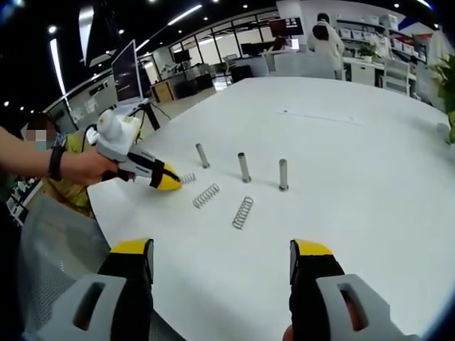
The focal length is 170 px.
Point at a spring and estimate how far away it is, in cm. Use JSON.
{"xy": [213, 189], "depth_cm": 31.1}
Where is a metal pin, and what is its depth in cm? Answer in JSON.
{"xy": [246, 177], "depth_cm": 29.6}
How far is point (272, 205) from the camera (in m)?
0.247
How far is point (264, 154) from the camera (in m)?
0.353
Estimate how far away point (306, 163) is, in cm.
29.6
